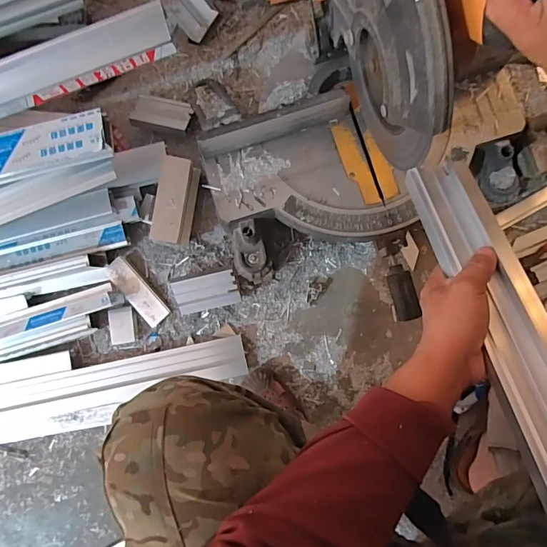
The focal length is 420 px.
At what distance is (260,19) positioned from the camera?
0.810m

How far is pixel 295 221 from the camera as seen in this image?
0.638m

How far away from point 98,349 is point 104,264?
0.508 feet

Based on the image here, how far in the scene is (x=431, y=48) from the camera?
34.2 centimetres

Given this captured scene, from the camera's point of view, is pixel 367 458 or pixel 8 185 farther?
pixel 8 185

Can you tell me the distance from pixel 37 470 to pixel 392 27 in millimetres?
857

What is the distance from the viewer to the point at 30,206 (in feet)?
2.036

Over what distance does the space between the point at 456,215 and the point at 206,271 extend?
0.445 meters

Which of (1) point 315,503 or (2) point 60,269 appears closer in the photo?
(1) point 315,503

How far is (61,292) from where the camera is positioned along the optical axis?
784 millimetres

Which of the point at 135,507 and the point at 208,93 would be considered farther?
the point at 208,93

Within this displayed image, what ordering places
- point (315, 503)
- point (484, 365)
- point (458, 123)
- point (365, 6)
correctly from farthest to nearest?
1. point (458, 123)
2. point (365, 6)
3. point (484, 365)
4. point (315, 503)

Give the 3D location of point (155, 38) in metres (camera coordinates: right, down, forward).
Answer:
(-0.155, -0.308, 0.553)

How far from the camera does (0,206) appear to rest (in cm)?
61.0

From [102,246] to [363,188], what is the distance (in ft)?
1.489

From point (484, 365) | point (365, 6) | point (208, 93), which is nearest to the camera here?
point (484, 365)

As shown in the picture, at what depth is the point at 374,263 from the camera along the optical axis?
2.484ft

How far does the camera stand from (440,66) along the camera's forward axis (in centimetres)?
34.7

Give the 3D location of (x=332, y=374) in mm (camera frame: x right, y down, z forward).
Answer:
(103, 177, 739)

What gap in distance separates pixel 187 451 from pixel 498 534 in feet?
0.910

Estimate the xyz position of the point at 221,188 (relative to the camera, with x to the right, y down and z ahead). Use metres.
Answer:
(-0.079, -0.130, 0.642)

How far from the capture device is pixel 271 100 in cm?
64.9

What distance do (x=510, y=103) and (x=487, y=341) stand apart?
1.466 ft
